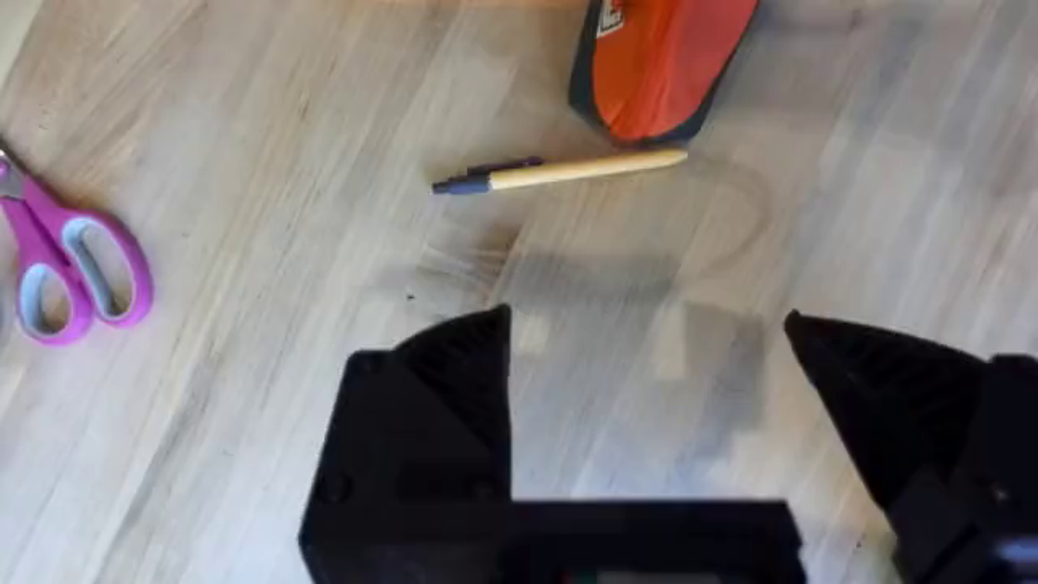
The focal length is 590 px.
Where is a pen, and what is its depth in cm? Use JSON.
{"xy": [558, 171], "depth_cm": 33.6}
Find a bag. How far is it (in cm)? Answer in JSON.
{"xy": [665, 65], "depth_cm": 27.2}
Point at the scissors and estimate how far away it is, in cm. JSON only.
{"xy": [73, 266], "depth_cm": 34.3}
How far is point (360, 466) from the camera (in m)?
0.111
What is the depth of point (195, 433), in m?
0.344
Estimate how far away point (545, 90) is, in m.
0.347
